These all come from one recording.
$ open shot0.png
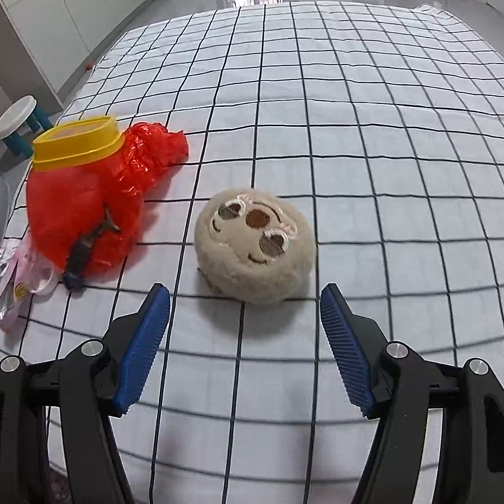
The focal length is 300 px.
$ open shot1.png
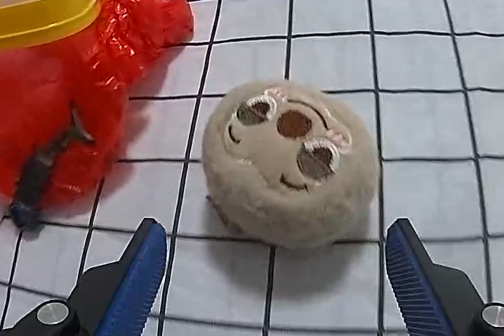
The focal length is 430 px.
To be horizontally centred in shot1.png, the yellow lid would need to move right.
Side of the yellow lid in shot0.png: left.
